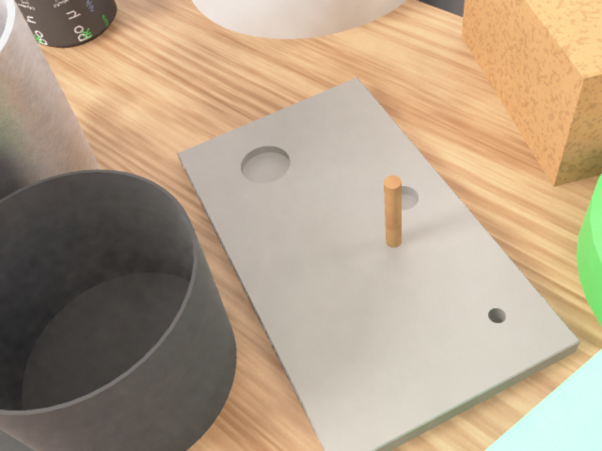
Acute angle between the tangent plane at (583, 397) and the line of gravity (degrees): 90 deg
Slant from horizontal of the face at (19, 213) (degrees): 89 deg
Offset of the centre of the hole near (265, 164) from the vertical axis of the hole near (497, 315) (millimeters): 120 mm
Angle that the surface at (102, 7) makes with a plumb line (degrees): 0 deg
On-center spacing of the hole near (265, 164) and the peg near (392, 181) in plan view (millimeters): 71 mm
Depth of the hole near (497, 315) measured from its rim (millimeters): 7 mm
